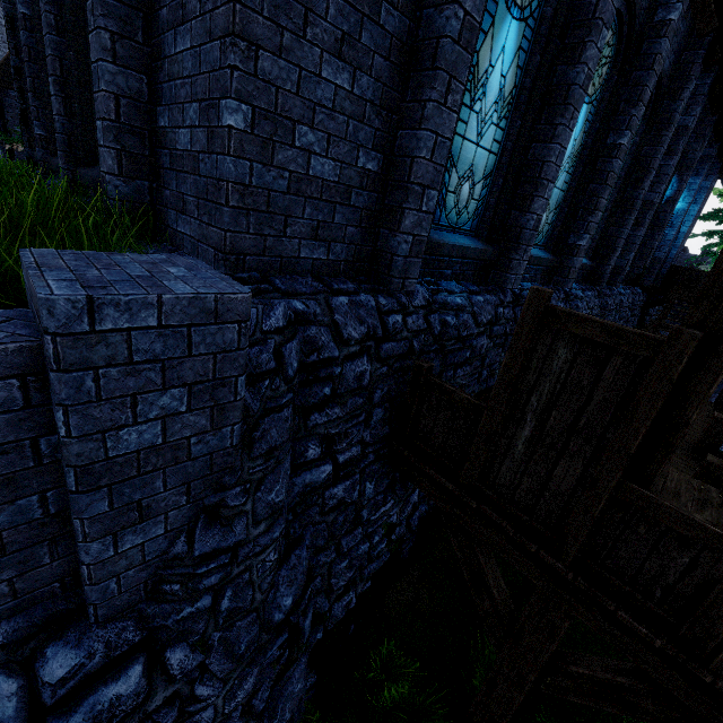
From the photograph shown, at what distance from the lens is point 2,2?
8.25m

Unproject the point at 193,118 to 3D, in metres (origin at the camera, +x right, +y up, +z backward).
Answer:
(-1.46, 2.11, -3.14)

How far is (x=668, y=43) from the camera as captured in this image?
6629 mm

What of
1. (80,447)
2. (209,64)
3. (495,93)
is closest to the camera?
(80,447)

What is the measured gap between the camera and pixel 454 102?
361cm

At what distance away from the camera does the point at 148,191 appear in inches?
159

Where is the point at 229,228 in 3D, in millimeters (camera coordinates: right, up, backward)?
(-1108, 1117, -3043)

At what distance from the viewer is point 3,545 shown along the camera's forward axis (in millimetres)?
2061

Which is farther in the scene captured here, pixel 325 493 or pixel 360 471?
pixel 360 471

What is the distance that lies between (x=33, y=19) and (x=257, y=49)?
23.8 ft

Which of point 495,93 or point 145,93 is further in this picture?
point 495,93

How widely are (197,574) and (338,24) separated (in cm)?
448

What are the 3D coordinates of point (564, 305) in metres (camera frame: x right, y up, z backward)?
(4.78, 1.32, -8.52)

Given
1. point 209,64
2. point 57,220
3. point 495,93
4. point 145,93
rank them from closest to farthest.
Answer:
1. point 209,64
2. point 57,220
3. point 145,93
4. point 495,93

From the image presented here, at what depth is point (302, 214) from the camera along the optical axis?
3445mm

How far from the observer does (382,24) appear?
323 centimetres

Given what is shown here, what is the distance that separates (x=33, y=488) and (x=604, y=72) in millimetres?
9676

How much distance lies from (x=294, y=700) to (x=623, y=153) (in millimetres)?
10468

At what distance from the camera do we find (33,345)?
1788mm

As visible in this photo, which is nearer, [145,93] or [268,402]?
[268,402]

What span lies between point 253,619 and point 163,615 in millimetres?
758

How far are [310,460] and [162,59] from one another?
409 cm

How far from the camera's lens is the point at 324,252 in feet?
12.5
